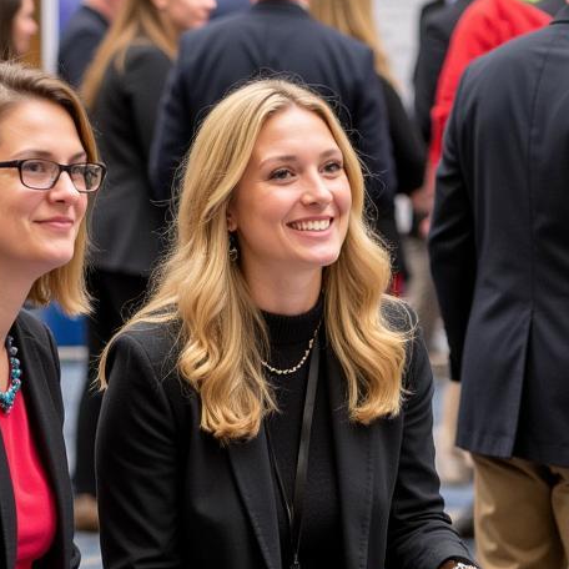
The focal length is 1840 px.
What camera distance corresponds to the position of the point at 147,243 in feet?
16.9

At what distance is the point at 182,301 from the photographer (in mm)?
2494

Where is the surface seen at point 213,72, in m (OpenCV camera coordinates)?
(-0.19, -0.57, 4.92)

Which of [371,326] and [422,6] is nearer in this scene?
[371,326]

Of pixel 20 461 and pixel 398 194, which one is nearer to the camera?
pixel 20 461

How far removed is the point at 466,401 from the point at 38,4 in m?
10.6

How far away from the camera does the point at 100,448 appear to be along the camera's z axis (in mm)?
2465

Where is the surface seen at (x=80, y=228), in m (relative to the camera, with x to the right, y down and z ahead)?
(-0.26, -0.07, 2.31)

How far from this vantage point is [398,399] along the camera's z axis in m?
2.53

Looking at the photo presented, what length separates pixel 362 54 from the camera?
5.05 metres

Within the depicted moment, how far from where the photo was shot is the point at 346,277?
8.49ft

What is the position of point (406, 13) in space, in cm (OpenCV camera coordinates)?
(64, -143, 968)

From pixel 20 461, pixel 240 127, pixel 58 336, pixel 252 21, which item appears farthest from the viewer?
pixel 58 336

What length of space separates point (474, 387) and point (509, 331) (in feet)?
0.46

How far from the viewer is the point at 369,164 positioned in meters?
5.06

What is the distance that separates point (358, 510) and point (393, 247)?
255 centimetres

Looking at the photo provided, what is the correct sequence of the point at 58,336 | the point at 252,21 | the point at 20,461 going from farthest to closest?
1. the point at 58,336
2. the point at 252,21
3. the point at 20,461

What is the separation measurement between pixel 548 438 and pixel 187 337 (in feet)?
3.76

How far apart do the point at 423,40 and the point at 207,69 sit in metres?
1.63

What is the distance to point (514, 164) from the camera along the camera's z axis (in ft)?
11.3

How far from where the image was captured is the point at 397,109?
541 centimetres

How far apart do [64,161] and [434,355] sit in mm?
6153
